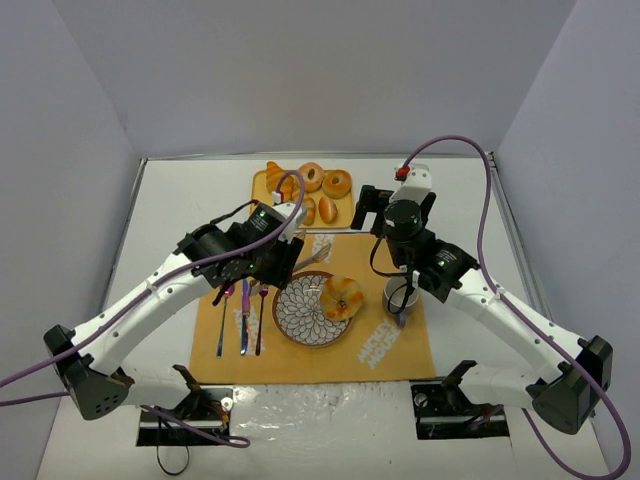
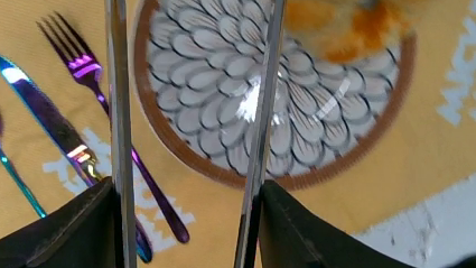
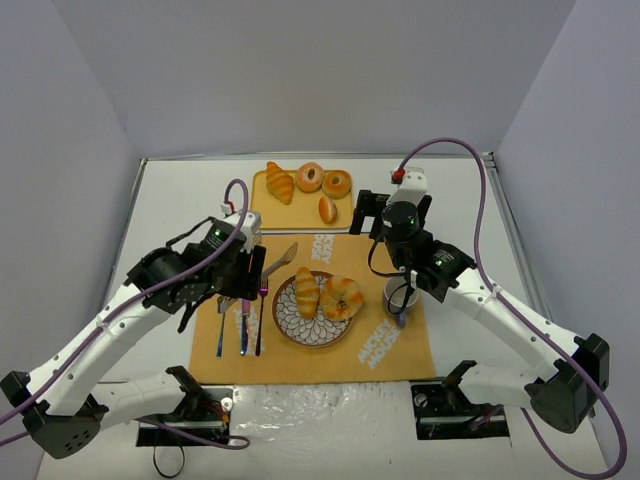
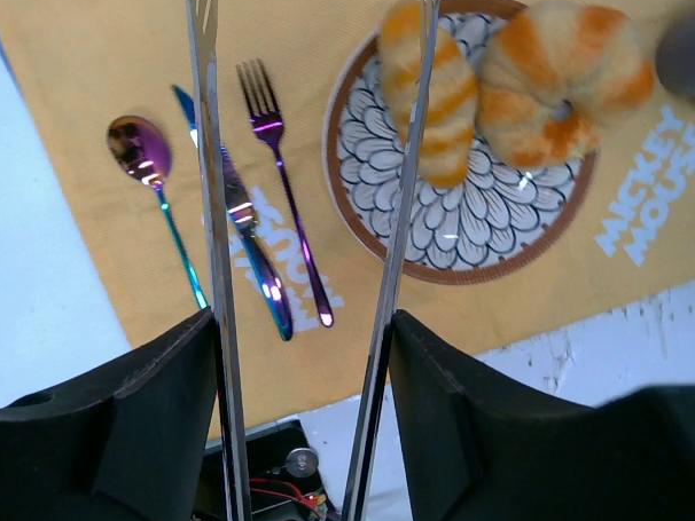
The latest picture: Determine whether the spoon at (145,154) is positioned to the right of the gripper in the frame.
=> no
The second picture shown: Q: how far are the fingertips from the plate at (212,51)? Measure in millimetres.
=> about 203 mm
